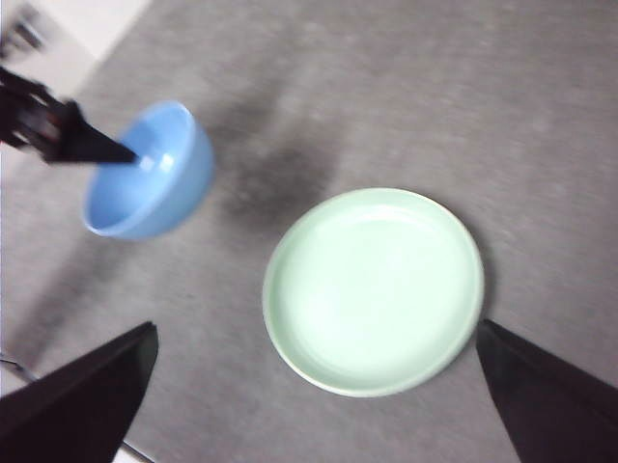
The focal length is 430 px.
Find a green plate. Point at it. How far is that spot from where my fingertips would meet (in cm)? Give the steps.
Where the fingertips would meet: at (320, 334), depth: about 12.3 cm
Green plate: at (376, 287), depth: about 41.1 cm
Ahead = object depth - fingertip depth = 41.1 - 12.3 = 28.8 cm
Right of the fingertips: about 5.5 cm
Down from the fingertips: about 2.5 cm
Total distance = sqrt(ahead^2 + right^2 + down^2) = sqrt(28.8^2 + 5.5^2 + 2.5^2) = 29.4 cm
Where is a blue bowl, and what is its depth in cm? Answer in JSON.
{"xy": [151, 175], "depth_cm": 45.0}
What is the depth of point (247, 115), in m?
0.602
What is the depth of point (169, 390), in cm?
44.0
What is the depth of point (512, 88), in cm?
47.0
